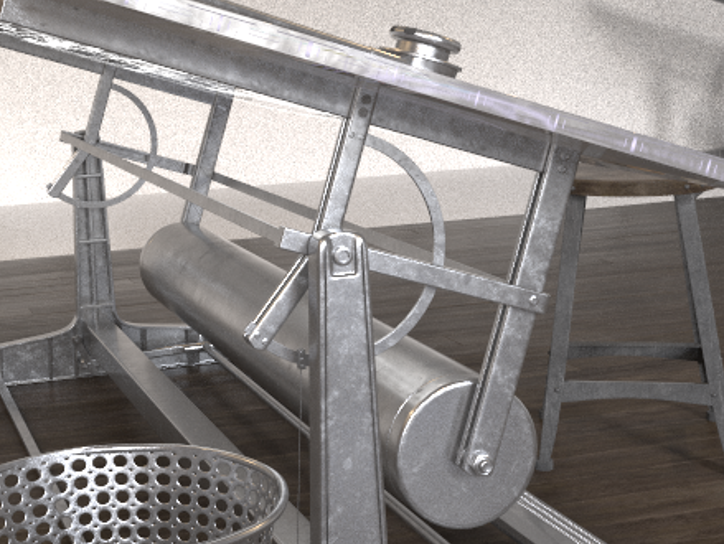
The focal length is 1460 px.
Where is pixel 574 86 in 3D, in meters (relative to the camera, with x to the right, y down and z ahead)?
(1.07, -0.94, 7.45)

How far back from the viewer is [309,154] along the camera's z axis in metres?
7.01

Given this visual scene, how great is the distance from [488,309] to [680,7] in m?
4.04

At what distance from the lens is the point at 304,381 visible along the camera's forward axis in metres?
2.22

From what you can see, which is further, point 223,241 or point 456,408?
point 223,241

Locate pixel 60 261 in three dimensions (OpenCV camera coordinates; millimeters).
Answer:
(-1042, -35, 4986)

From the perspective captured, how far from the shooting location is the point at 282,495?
1440 mm

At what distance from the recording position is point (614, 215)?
564 cm

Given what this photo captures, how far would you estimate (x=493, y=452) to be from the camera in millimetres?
1889

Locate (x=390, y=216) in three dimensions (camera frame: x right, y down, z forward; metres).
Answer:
(0.11, -0.22, 5.80)

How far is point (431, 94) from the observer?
1.55m

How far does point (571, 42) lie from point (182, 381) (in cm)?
453

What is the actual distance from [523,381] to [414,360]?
1.31 m

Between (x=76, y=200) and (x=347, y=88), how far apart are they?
5.41 feet

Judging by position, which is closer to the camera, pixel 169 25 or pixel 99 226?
pixel 169 25

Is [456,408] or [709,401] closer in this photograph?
[456,408]

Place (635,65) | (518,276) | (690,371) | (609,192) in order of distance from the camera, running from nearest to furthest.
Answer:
(518,276) < (609,192) < (690,371) < (635,65)

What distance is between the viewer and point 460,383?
1899 mm

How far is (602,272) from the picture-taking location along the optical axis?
14.8 feet

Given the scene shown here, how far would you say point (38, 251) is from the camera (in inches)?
206

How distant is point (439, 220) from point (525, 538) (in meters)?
0.56

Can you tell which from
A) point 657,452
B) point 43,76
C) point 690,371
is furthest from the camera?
point 43,76

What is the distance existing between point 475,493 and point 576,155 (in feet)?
1.49
